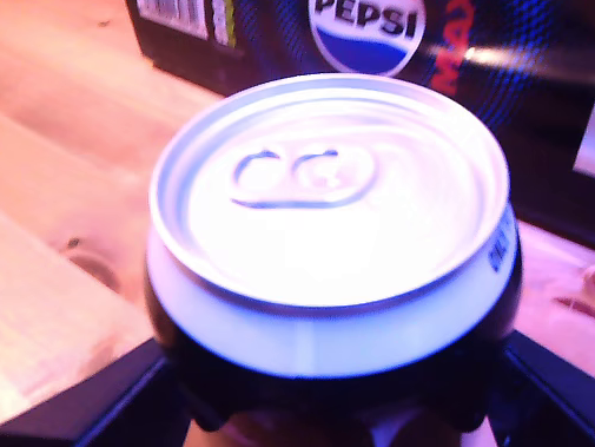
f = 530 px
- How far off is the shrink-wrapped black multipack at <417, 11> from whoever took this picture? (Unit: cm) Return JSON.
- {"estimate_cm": 20.8}
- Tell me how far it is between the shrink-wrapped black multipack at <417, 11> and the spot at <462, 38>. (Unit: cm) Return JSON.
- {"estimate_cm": 2.2}
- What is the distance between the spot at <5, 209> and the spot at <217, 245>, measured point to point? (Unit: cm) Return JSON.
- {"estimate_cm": 23.0}
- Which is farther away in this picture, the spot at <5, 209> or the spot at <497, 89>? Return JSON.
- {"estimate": "spot at <5, 209>"}
